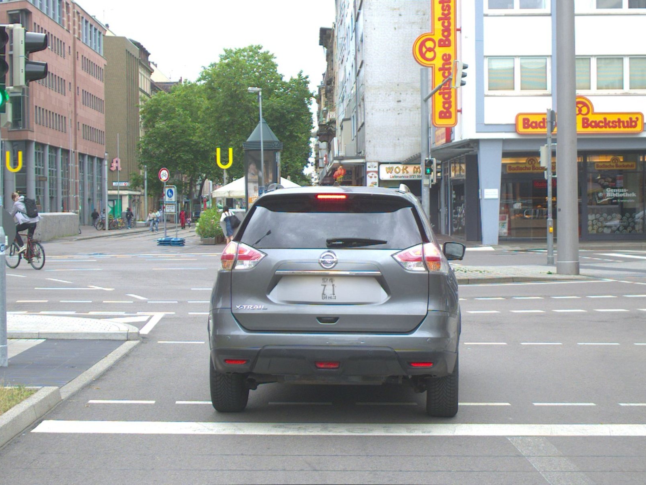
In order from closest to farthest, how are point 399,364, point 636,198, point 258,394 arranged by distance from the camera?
point 399,364
point 258,394
point 636,198

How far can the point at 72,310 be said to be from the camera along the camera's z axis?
64.8 feet

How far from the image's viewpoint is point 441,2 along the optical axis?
6292cm

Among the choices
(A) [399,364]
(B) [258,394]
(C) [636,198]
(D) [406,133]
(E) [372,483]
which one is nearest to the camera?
(E) [372,483]

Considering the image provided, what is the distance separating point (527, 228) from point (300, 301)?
160 feet

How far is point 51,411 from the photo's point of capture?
32.8ft

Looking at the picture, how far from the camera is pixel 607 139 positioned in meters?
49.3

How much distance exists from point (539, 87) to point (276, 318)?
4102 cm

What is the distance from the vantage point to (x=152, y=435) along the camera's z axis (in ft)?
30.7

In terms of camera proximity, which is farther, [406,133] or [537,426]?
[406,133]

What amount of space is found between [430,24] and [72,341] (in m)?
49.3

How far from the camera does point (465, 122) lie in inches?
2006

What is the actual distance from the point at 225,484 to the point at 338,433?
1935 mm

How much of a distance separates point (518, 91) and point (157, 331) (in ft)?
110

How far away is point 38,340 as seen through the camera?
15604mm

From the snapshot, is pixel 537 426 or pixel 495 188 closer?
pixel 537 426

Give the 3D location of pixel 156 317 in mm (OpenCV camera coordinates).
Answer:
(-2275, 1008, 18846)

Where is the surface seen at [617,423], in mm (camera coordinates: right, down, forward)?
(2164, 1320, 10169)

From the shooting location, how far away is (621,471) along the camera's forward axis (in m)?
8.26

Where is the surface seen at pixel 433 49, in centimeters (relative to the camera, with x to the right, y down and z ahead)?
(404, -706, 5086)

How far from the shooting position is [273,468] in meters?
8.19

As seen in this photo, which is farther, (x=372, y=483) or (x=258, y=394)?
(x=258, y=394)

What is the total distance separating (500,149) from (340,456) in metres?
41.1
